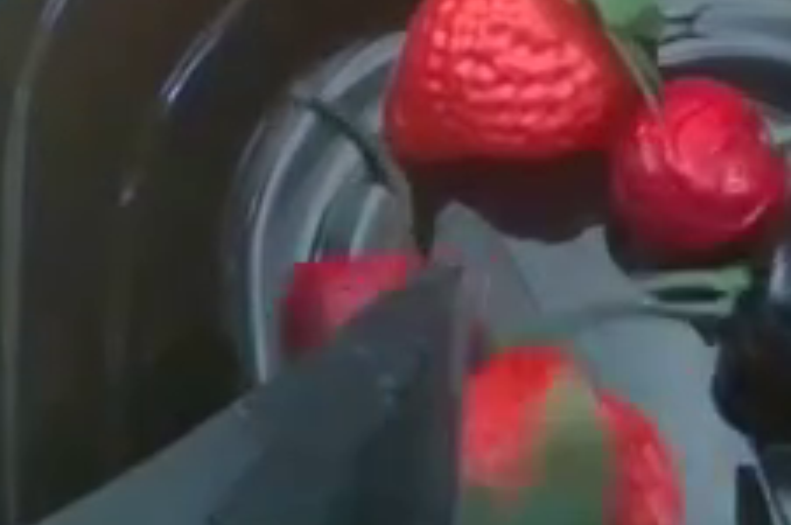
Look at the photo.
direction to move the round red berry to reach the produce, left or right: left
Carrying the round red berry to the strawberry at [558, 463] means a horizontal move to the left in the frame.
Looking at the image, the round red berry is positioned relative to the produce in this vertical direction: down.
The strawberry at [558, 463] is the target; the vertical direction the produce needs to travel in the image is down.
